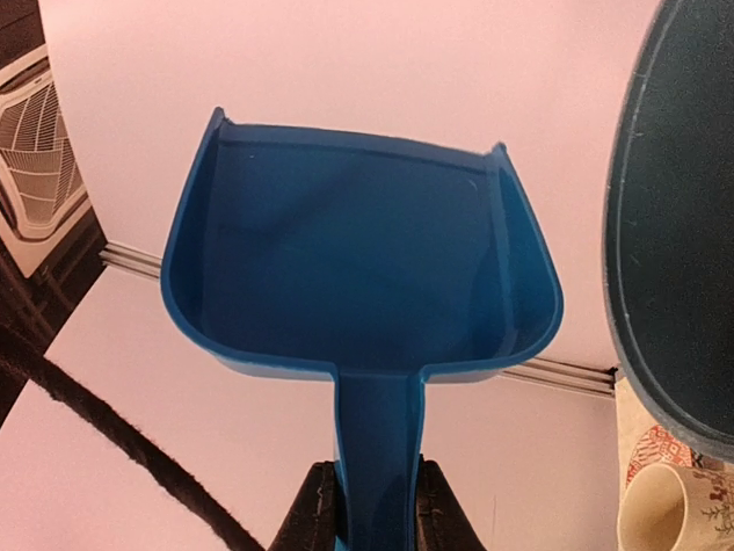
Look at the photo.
> For this photo, is the blue dustpan near (356, 263) or the patterned mug near (663, 513) closer to the camera?
The blue dustpan
> What depth would a depth sensor at the camera report for the spot at (385, 536)?
0.077 m
> What's the depth of the spot at (444, 488) in this frame?
0.077 m
